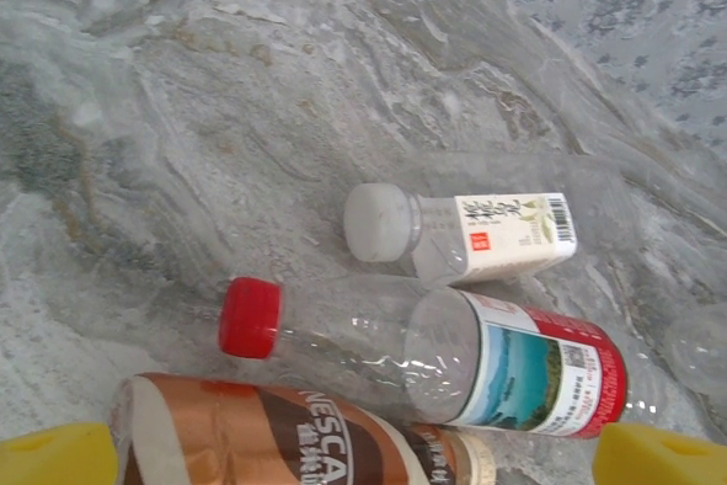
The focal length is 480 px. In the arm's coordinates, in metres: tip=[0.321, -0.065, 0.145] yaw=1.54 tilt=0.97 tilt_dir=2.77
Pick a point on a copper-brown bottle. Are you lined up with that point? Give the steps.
Copper-brown bottle: pixel (238, 470)
Spot straight below the gripper: (256, 466)
Error right in the image ~ -0.005 m
Error up in the image ~ -0.001 m
Image right, in the arm's axes = (cos(yaw), sin(yaw)) = (cos(1.54), sin(1.54)) = (0.031, 1.000)
Image up, in the arm's axes = (-sin(yaw), cos(yaw)) = (-1.000, 0.031)
Move = error right * image right + error up * image up = -0.005 * (0.031, 1.000) + (-0.001) * (-1.000, 0.031) = (0.001, -0.005) m
Goal = tip + move = (0.321, -0.065) + (0.001, -0.005) = (0.322, -0.070) m
Distance to move = sqrt(0.001**2 + (-0.005)**2) = 0.005 m
Lined up (within 0.02 m)? 0.005 < 0.02, so yes
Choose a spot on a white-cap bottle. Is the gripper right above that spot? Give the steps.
White-cap bottle: pixel (470, 238)
Spot straight below the gripper: (256, 466)
Error right in the image ~ 0.104 m
Error up in the image ~ 0.110 m
Image right, in the arm's axes = (cos(yaw), sin(yaw)) = (cos(1.54), sin(1.54)) = (0.031, 1.000)
Image up, in the arm's axes = (-sin(yaw), cos(yaw)) = (-1.000, 0.031)
Move = error right * image right + error up * image up = 0.104 * (0.031, 1.000) + 0.110 * (-1.000, 0.031) = (-0.107, 0.107) m
Goal = tip + move = (0.321, -0.065) + (-0.107, 0.107) = (0.214, 0.042) m
Distance to move = sqrt((-0.107)**2 + 0.107**2) = 0.151 m
Lined up (within 0.02 m)? 0.151 >= 0.02, so no
